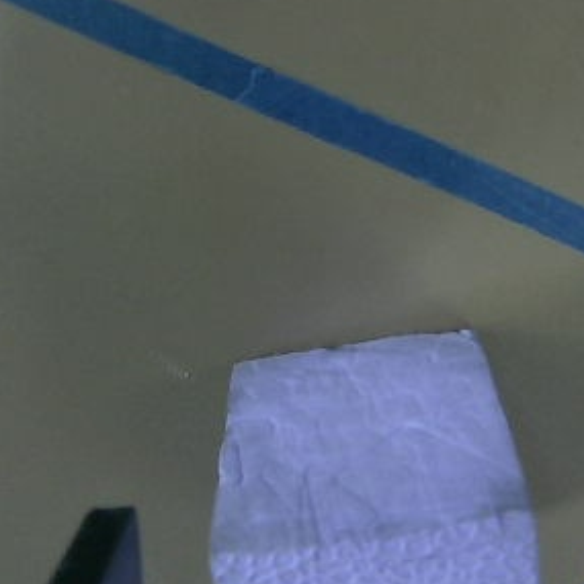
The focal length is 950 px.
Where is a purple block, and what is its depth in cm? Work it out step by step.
Location: (376, 511)
Edges: (212, 525), (528, 500)
Size in pixels = √((528 − 212)² + (525 − 500)²) = 317 px
Real size ≈ 5.9 cm
Depth = focal length × real size / size in pixels = 950 × 5.9 / 317 = 17.7 cm
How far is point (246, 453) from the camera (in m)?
0.196
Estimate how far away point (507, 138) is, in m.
0.210
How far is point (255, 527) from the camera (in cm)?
17.5
